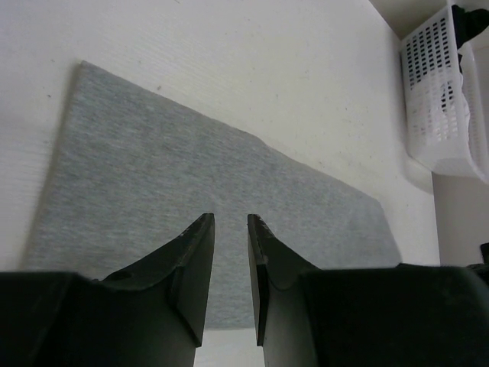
Figure out whether the grey fabric at (145, 164) lies left or right of the hand.
a) left
b) right
Answer:
a
How much does the wrist need to advance for the fingertips to be even with the grey fabric at (145, 164)?
a) 7 centimetres
b) 4 centimetres
Answer:
a
